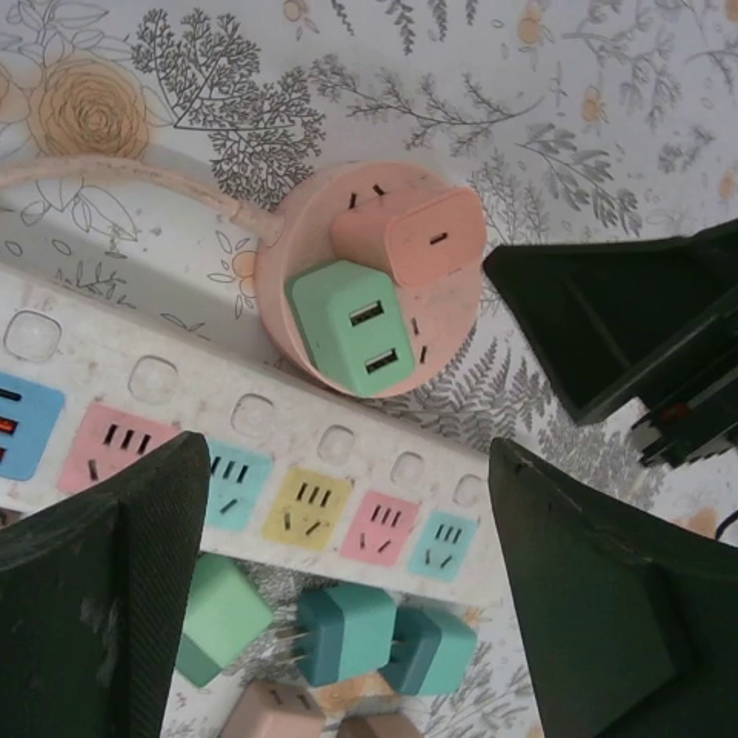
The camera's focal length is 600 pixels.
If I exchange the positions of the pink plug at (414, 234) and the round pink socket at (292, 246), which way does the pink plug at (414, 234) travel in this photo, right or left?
Left

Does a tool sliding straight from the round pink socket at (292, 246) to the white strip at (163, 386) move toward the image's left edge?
Yes

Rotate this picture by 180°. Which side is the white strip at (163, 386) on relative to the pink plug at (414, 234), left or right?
Right

